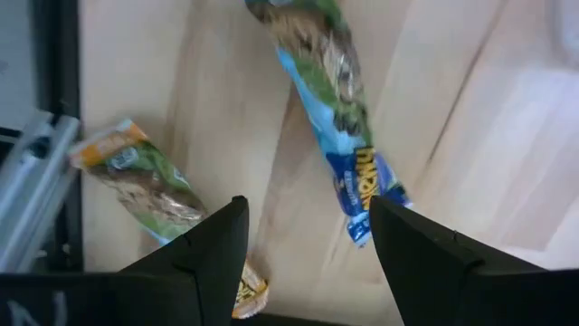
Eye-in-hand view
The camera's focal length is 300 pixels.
### How far does the arm still need to advance before the fingertips are even with the shorter orange-ended bar at pixel (149, 186) in millimetres?
26 mm

### How far does the arm still need to advance before the fingertips are even with the blue-ended bar at pixel (330, 109) in millimetres?
29 mm

### by how far is the blue-ended bar at pixel (330, 109) above or below the gripper axis in the wrist cam image
[millimetres]
up 32 mm

